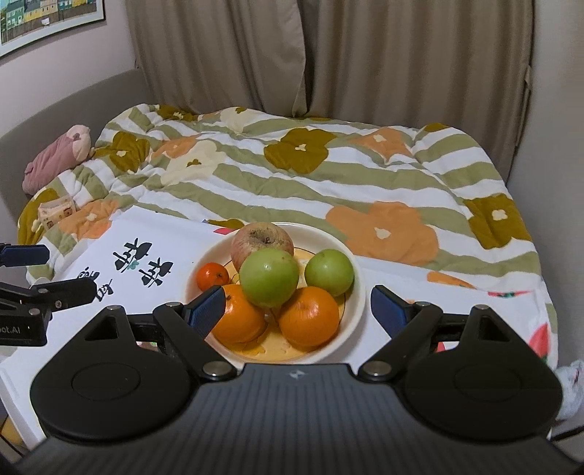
What's the length of the vector from point [493, 267] to point [290, 56], in cm? Round it. Leave out the unit. 105
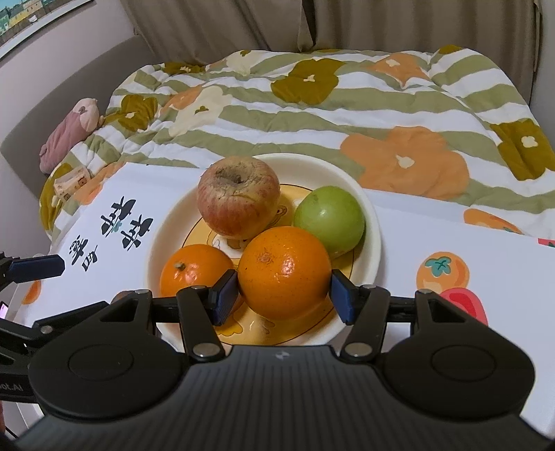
What's the length of the vector from point [166, 314] to point [460, 76], in cm? Round it. Leave out the unit. 95
